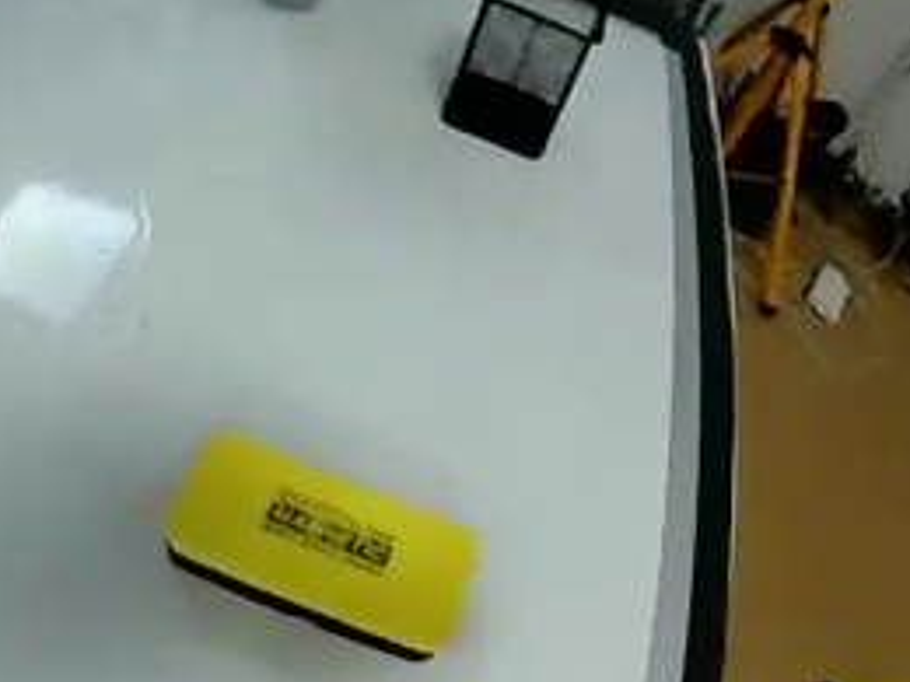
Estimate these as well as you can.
> Longest side of the eraser — how long, in metres? Reply in plain English.
Roughly 0.111 m at its longest.
> For this image, determine the depth of the eraser. In metres, please. Reply in plain English.
About 0.257 m from the camera.
